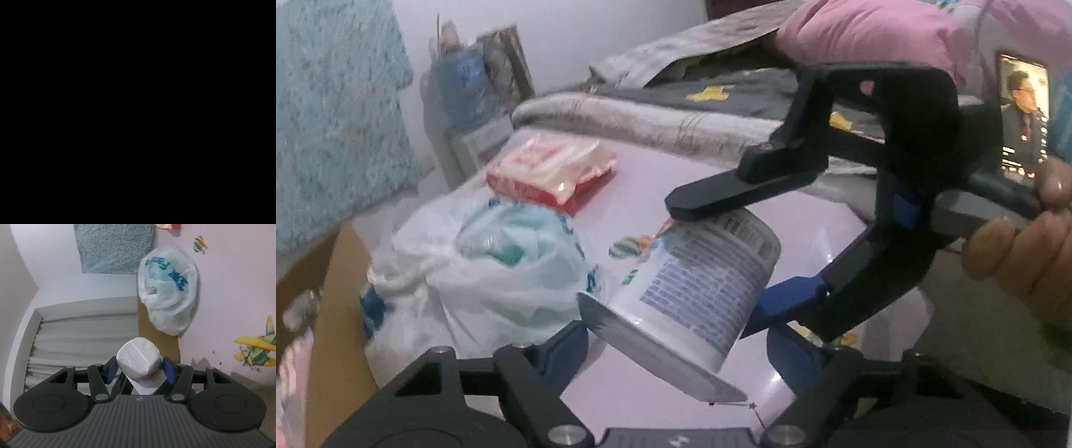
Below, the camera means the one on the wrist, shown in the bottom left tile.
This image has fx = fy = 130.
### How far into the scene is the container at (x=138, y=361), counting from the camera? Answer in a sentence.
It's roughly 117 millimetres from the lens.

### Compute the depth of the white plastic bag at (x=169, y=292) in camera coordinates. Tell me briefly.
217 millimetres.

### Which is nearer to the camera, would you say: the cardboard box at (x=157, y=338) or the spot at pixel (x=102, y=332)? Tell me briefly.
The cardboard box at (x=157, y=338), I think.

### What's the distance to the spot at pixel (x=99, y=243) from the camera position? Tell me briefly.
1544 millimetres, roughly.

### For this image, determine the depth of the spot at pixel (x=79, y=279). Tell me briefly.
Roughly 2017 millimetres.

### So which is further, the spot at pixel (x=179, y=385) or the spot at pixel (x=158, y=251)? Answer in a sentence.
The spot at pixel (x=158, y=251), it's more distant.

